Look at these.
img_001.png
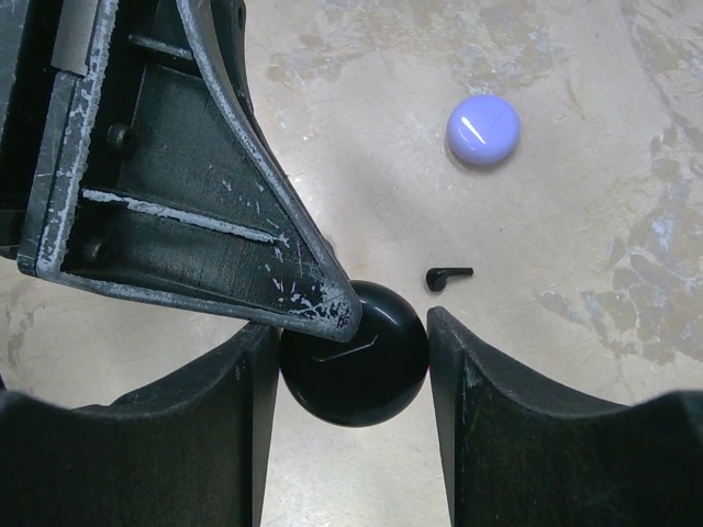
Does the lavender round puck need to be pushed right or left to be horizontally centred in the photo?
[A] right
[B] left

B

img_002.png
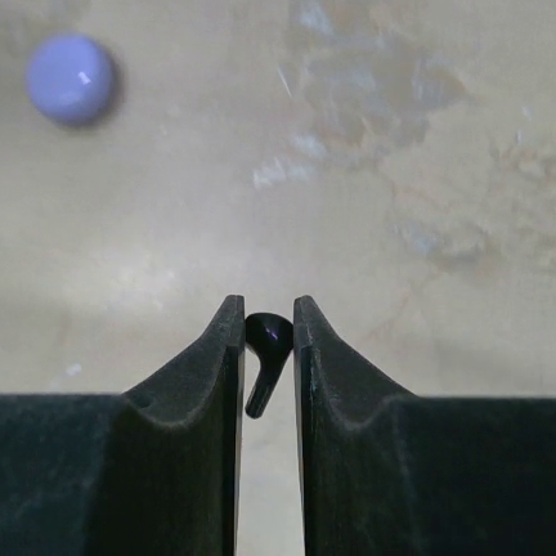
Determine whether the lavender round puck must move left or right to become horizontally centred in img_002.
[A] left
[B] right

B

